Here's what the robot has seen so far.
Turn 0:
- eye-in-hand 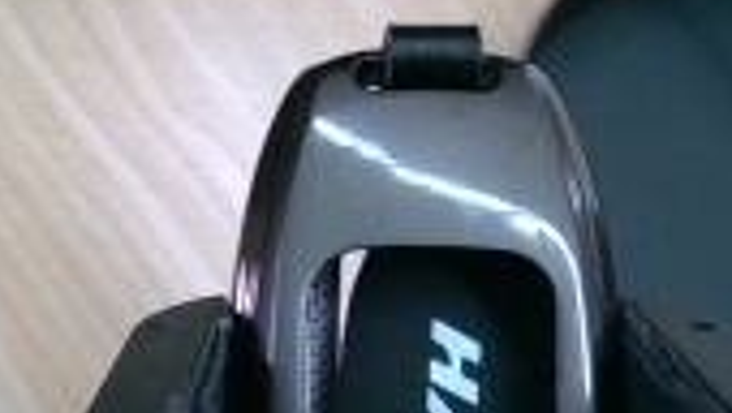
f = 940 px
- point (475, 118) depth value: 8.8 centimetres.
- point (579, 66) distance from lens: 26.9 centimetres.
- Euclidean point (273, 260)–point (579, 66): 20.1 centimetres.
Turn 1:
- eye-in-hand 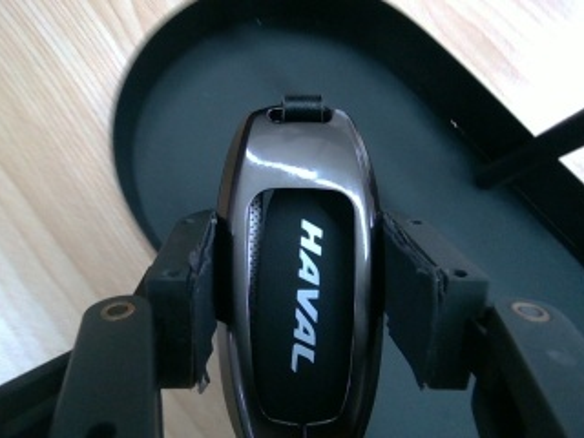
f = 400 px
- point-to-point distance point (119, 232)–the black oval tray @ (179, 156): 4.6 centimetres.
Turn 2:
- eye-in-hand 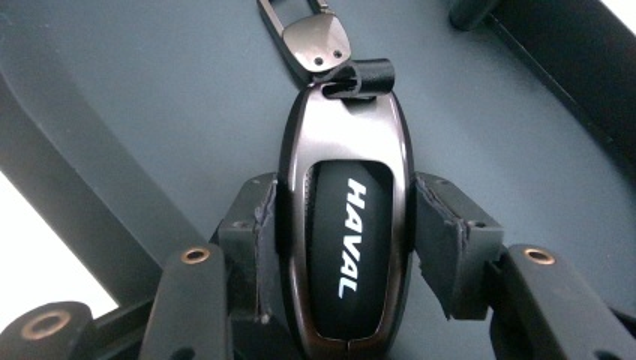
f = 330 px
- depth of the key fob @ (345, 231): 8.6 centimetres.
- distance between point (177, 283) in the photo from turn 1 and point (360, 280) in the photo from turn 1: 3.9 centimetres.
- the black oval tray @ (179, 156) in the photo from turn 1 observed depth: 18.8 centimetres.
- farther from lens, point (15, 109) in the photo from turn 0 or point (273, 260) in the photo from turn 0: Point (15, 109) in the photo from turn 0.
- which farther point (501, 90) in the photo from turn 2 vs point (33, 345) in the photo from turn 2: Point (501, 90) in the photo from turn 2.
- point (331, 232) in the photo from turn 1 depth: 8.5 centimetres.
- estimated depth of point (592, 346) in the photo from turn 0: 8.4 centimetres.
